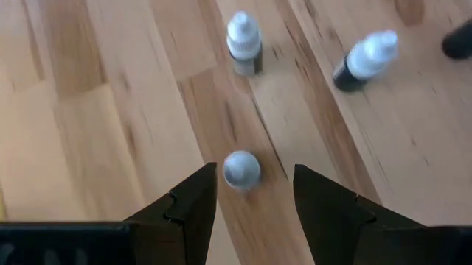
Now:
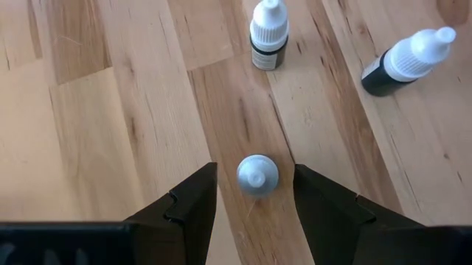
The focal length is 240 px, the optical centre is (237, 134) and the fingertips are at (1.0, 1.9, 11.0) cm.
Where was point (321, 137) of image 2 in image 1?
[300, 133]
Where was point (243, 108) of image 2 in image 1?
[228, 112]
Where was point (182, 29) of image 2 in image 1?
[169, 44]
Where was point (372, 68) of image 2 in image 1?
[339, 68]
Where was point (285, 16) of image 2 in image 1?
[255, 29]
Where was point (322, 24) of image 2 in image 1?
[295, 32]
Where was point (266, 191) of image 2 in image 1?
[251, 183]
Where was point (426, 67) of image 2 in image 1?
[380, 65]
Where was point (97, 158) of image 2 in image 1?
[100, 167]
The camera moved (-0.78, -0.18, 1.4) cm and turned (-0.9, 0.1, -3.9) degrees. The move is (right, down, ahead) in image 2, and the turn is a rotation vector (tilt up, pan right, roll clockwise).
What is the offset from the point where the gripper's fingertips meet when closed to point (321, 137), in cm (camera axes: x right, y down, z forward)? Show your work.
Same point in image 1: (300, 133)
Lens distortion: small
With the camera's turn undone = (300, 133) rotated by (0.9, -0.1, 3.9) degrees = (300, 134)
Shift in x = 300 - 321 = -21 px
Pixels from centre = 300 - 237 = 63 px
Depth = (focal length * move right - pixels from centre * move ahead) / shift = (240 * (-0.78) - 63 * 1.4) / (-21) = (-187.2 - 88.2) / (-21) = -275.4 / (-21) = 13.1 cm
Right of the camera = (x - centre x) * depth / focal length = (321 - 237) * 13.1 / 240 = 4.6 cm
Down from the camera = (y - centre y) * depth / focal length = (137 - 134) * 13.1 / 240 = 0.2 cm
From the fingertips = (right, down, depth) - fingertips = (4.6, 0.2, 13.1) - (1.0, 1.9, 11.0) = (3.6, -1.7, 2.1) cm
Would the fingertips close on that exact spot? no
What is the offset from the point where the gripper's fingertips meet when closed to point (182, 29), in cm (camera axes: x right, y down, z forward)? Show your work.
Same point in image 1: (169, 44)
Lens distortion: small
With the camera's turn undone = (169, 44) rotated by (0.9, -0.1, 3.9) degrees = (175, 35)
Shift in x = 175 - 182 = -7 px, too small to triangulate
Depth: about 14.6 cm
Right of the camera = (x - centre x) * depth / focal length = (182 - 237) * 14.6 / 240 = -3.3 cm
Down from the camera = (y - centre y) * depth / focal length = (29 - 134) * 14.6 / 240 = -6.4 cm
From the fingertips = (right, down, depth) - fingertips = (-3.3, -6.4, 14.6) - (1.0, 1.9, 11.0) = (-4.3, -8.3, 3.6) cm
Would the fingertips close on that exact spot? no
